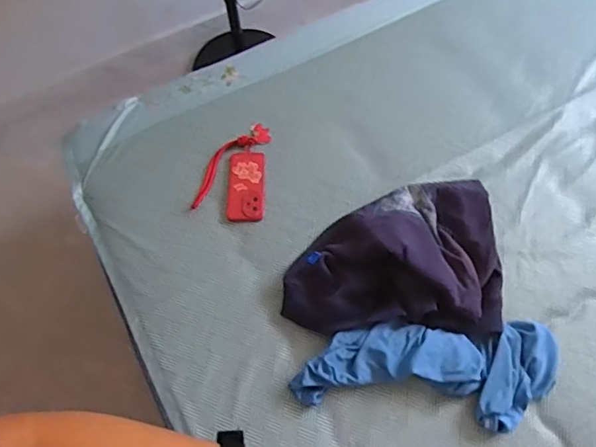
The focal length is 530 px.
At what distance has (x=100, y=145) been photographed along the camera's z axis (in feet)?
3.92

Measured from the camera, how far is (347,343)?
0.95 m

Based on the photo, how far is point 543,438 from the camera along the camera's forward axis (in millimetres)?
916

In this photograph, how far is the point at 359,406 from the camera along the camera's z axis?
0.94 m

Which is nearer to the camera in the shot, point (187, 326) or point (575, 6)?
point (187, 326)

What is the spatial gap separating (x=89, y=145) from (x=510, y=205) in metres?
0.93

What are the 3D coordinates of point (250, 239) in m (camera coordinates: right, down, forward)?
(-0.100, 0.034, 1.094)

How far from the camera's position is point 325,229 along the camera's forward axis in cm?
110.8

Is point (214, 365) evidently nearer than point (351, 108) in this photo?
Yes

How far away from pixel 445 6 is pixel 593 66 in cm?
37.4

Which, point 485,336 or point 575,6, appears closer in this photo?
point 485,336

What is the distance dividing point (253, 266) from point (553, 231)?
0.61 m

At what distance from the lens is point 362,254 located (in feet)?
3.20

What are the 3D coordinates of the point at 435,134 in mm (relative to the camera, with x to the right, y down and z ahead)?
(306, -198, 1182)

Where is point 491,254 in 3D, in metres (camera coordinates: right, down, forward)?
(0.373, 0.061, 1.025)

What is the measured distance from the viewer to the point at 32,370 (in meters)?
1.39

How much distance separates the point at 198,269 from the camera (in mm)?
1065

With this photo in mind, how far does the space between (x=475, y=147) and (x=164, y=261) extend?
28.14 inches

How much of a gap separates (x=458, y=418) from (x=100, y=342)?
968 mm

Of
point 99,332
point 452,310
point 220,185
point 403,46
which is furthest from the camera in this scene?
point 99,332

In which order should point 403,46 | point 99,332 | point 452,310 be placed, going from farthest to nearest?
point 99,332 > point 403,46 > point 452,310

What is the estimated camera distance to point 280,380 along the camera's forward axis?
95.1 centimetres

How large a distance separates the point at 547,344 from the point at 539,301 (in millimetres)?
96
